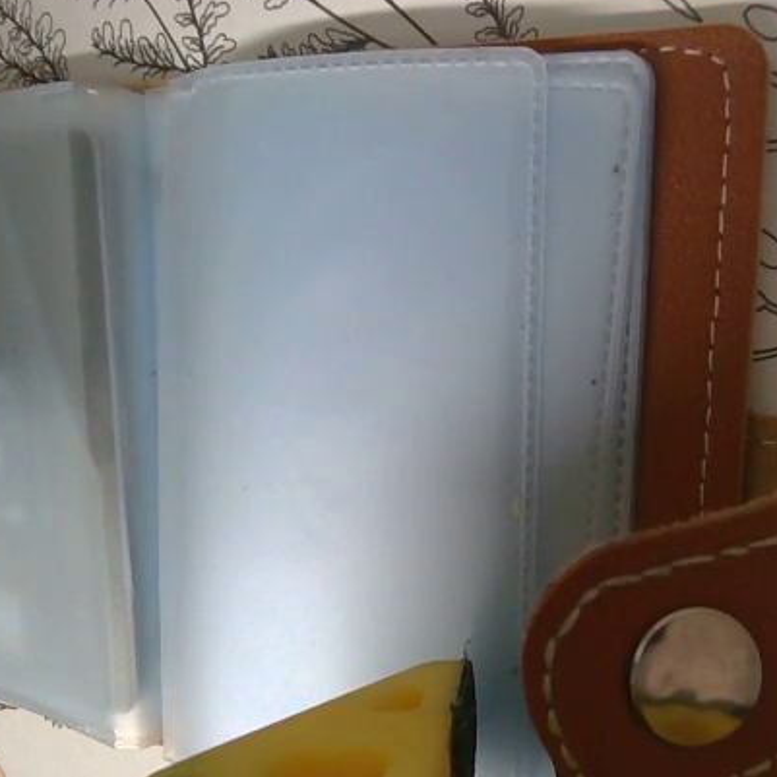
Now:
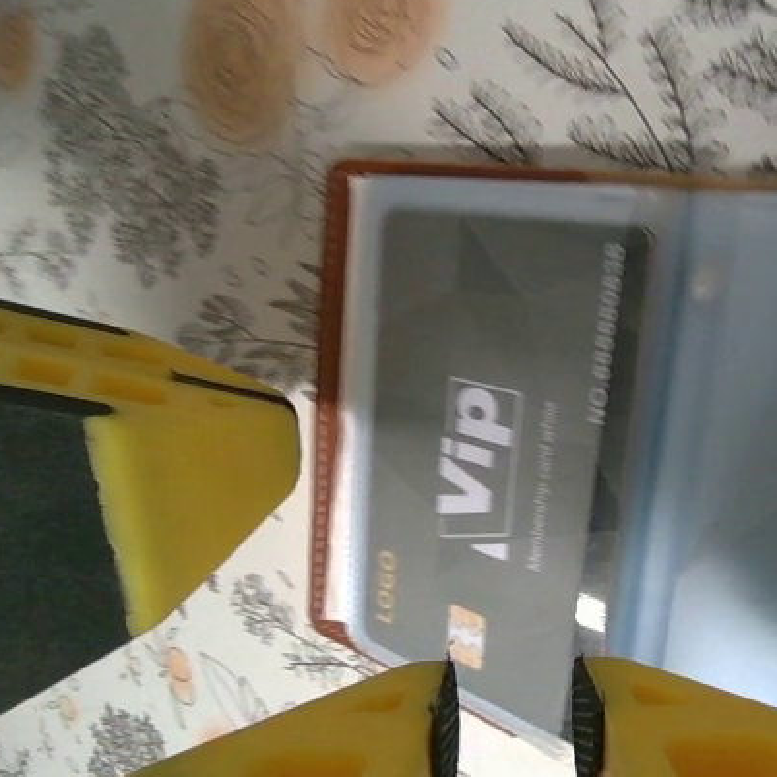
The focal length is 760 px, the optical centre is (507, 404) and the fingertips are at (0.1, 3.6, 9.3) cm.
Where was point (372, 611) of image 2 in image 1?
out of view
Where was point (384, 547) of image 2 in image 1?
out of view
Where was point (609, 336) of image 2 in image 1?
[72, 251]
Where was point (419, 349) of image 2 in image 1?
out of view
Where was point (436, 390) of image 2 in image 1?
out of view
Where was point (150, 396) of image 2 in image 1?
out of view
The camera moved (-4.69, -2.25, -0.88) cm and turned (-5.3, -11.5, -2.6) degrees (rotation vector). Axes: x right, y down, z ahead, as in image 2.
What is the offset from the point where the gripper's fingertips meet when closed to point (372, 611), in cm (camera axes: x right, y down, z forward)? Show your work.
Match in image 1: out of view, so can't triangulate
Estimated depth ≈ 15.4 cm
Right of the camera = (x − centre x) × depth ÷ focal length = (372 − 507) × 15.4 ÷ 760 = -2.7 cm
Down from the camera = (y − centre y) × depth ÷ focal length = (611 − 404) × 15.4 ÷ 760 = 4.2 cm
From the fingertips = (right, down, depth) − fingertips = (-2.7, 4.2, 15.4) − (0.1, 3.6, 9.3) = (-2.8, 0.6, 6.1) cm
Between the fingers? no
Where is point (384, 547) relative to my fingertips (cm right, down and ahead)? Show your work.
Match in image 1: out of view, so can't triangulate
Estimated depth ≈ 14.9 cm
Right of the camera = (x − centre x) × depth ÷ focal length = (384 − 507) × 14.9 ÷ 760 = -2.4 cm
Down from the camera = (y − centre y) × depth ÷ focal length = (547 − 404) × 14.9 ÷ 760 = 2.8 cm
From the fingertips = (right, down, depth) − fingertips = (-2.4, 2.8, 14.9) − (0.1, 3.6, 9.3) = (-2.5, -0.8, 5.6) cm
Between the fingers? no
